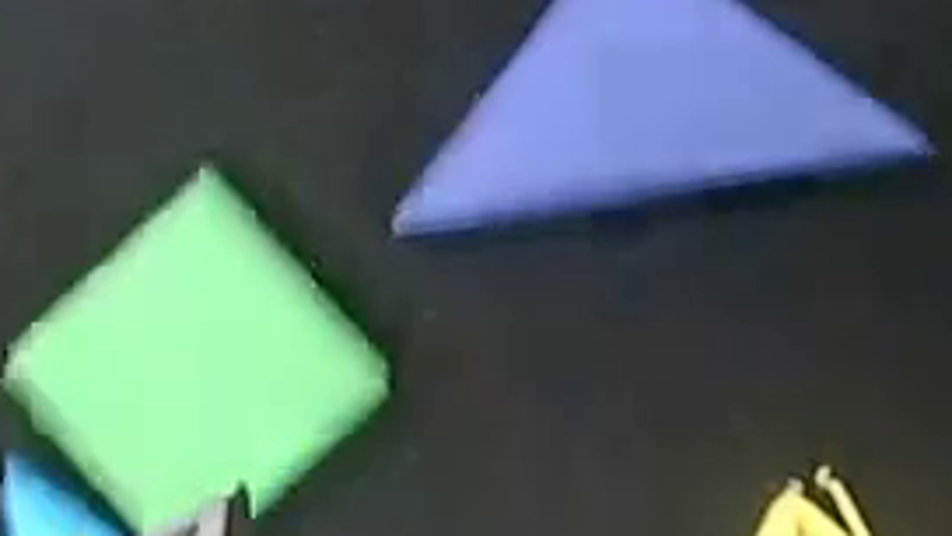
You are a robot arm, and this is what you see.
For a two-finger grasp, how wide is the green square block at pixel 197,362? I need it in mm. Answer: 39
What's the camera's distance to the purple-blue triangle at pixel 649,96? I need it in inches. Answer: 8
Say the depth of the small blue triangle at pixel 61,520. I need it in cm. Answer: 20
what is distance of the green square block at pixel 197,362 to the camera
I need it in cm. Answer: 20
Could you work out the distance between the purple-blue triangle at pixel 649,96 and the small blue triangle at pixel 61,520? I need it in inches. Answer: 4
